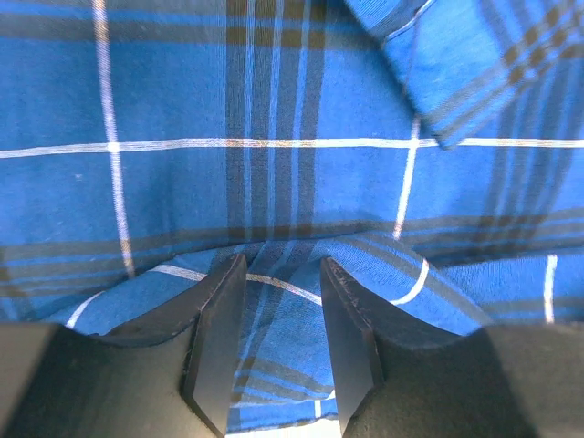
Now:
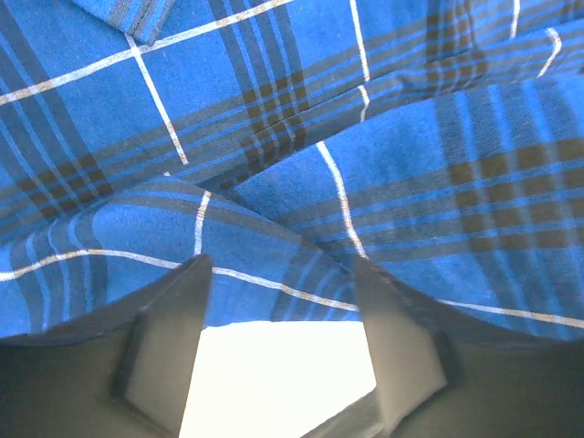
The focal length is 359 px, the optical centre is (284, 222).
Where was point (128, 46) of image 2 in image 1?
[409, 137]
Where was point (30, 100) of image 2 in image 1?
[285, 152]
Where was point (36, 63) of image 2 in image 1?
[313, 119]
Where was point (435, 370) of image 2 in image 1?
on the gripper
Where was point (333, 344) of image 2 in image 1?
out of view
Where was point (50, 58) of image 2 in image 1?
[328, 119]
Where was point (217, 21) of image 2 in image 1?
[499, 139]
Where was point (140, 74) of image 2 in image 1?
[404, 166]
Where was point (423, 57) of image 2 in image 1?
out of view
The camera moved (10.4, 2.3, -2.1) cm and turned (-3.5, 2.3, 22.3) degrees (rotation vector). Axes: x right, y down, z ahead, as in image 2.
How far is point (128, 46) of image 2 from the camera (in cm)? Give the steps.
Same point in image 1: (409, 137)
Lens distortion: small
With the camera's turn undone = (409, 137) rotated by (3.5, -2.3, -22.3) degrees = (350, 76)
Parallax in x = 350 - 128 = 222 px
Pixels from centre = 350 - 284 = 66 px
Depth = (focal length · move right - pixels from centre · move ahead) / parallax = (359 · 10.4 - 66 · (-2.1)) / 222 = (3733.6 - (-138.6)) / 222 = 3872.2 / 222 = 17.4 cm
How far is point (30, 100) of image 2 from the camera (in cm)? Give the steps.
Same point in image 1: (285, 152)
Lens distortion: small
With the camera's turn undone = (285, 152) rotated by (3.5, -2.3, -22.3) degrees = (240, 137)
Parallax in x = 240 - 30 = 210 px
Pixels from centre = 240 - 284 = -44 px
Depth = (focal length · move right - pixels from centre · move ahead) / parallax = (359 · 10.4 - (-44) · (-2.1)) / 210 = (3733.6 - 92.4) / 210 = 3641.2 / 210 = 17.3 cm
